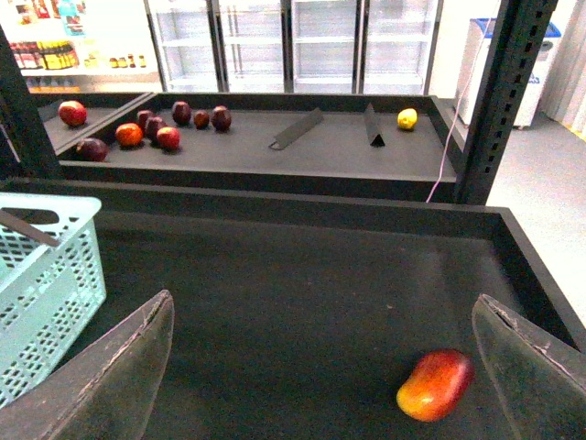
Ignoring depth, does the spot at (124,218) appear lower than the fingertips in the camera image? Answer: No.
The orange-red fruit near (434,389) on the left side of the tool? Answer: no
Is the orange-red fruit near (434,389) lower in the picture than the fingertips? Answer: Yes.
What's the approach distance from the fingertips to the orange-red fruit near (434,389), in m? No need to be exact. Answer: 0.21 meters along the approach axis.
